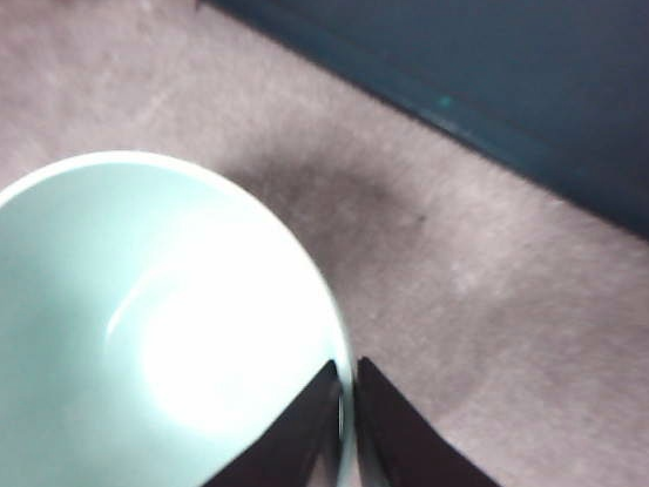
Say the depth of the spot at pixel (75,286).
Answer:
about 6.5 in
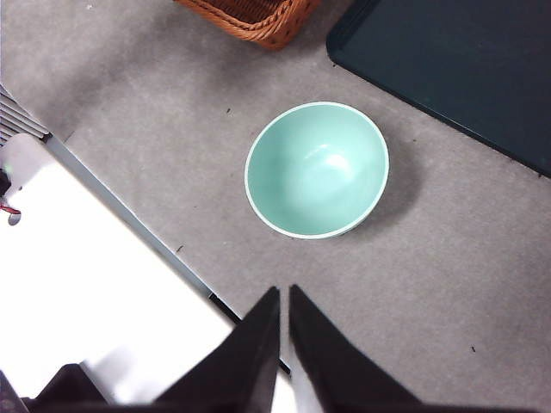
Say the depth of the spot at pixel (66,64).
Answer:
about 20.8 in
